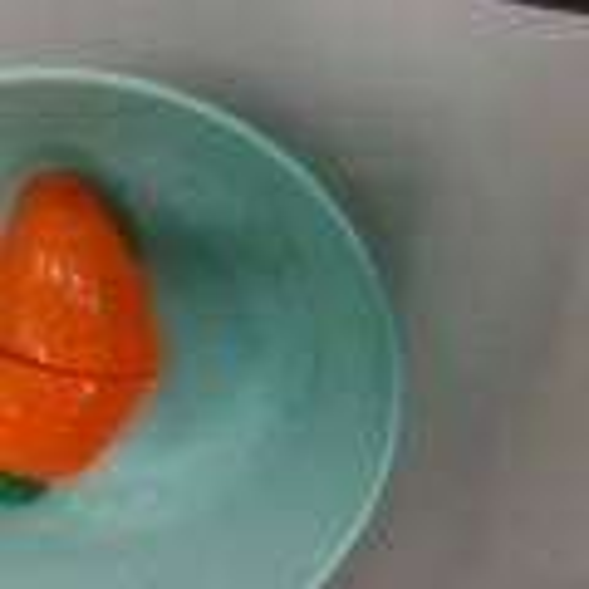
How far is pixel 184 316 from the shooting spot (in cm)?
19.5

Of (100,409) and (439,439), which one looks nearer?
(100,409)

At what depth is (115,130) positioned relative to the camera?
166mm

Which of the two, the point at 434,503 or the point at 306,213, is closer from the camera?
the point at 306,213

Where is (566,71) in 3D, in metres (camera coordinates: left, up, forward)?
(-0.063, 0.062, 0.190)

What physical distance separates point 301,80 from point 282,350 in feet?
0.225

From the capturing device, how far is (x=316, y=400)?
0.622 ft

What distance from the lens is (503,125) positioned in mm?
192

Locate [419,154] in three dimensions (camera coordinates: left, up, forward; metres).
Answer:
(-0.026, 0.042, 0.191)

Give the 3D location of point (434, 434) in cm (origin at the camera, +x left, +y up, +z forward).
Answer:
(-3.3, -3.4, 21.4)

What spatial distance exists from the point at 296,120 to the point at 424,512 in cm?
11.9

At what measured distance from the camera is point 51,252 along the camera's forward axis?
0.523 feet

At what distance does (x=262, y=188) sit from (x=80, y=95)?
0.042 meters

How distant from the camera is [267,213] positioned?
17.7cm

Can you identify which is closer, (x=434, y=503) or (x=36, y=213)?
(x=36, y=213)

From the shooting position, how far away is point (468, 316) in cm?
20.5

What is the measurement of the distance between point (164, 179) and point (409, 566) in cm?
13.5

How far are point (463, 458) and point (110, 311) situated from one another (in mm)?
112

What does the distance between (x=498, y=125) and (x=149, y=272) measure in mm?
97

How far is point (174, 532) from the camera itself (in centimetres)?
19.8

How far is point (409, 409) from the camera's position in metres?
0.211
